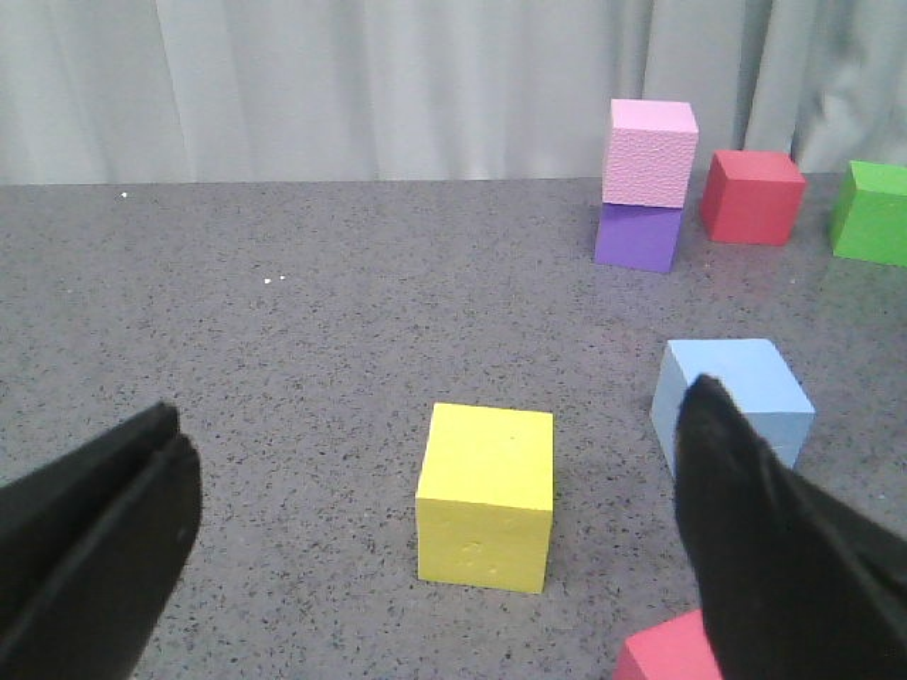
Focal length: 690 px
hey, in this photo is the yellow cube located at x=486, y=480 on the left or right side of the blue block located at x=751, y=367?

left

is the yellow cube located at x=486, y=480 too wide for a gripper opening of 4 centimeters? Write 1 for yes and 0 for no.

1

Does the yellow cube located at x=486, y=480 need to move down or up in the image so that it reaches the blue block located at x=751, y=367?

up

